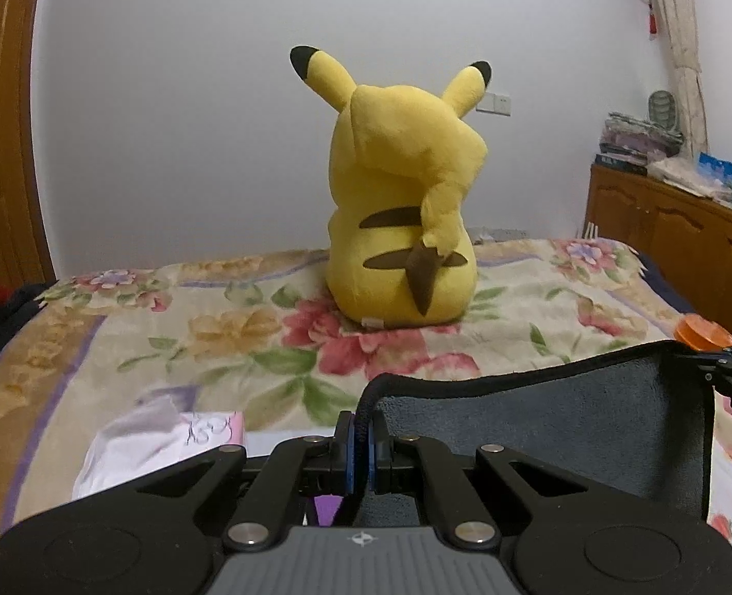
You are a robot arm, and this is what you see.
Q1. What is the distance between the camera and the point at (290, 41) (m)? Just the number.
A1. 1.185

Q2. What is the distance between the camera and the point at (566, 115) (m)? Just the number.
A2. 1.467

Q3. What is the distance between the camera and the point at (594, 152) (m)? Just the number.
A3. 1.564

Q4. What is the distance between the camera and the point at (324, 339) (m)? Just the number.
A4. 0.534

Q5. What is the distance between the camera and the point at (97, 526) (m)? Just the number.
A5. 0.048

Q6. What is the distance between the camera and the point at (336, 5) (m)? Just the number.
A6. 1.146

